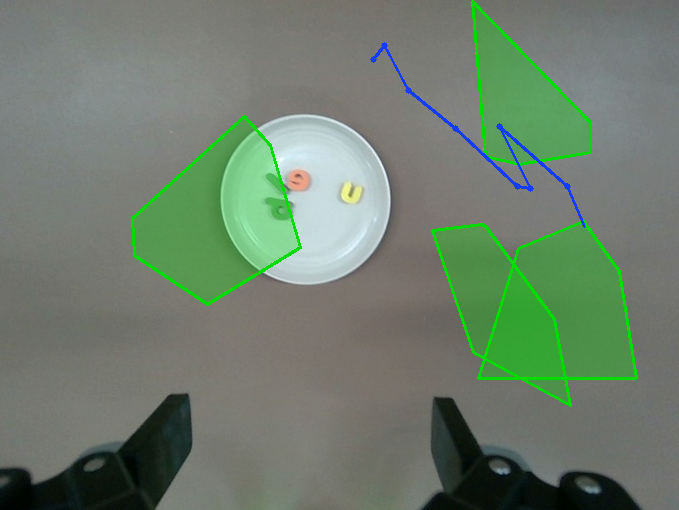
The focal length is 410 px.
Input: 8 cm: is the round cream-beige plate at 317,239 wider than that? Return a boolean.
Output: True
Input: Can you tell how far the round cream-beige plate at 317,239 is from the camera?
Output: 51.4 cm
